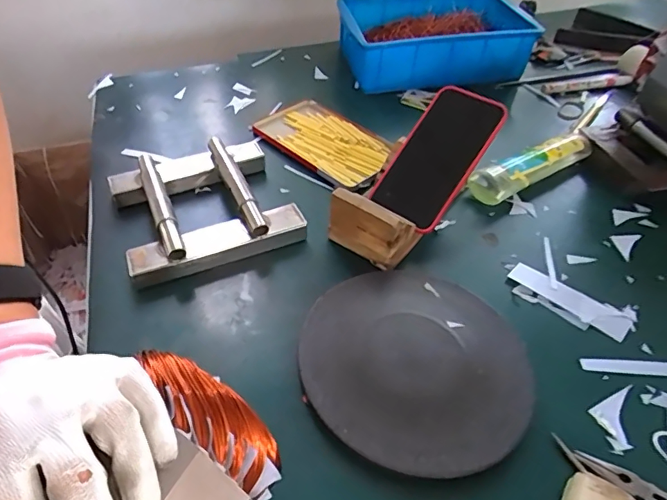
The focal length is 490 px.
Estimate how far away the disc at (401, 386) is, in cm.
43.4
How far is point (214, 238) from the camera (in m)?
0.56
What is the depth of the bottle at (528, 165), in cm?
61.6
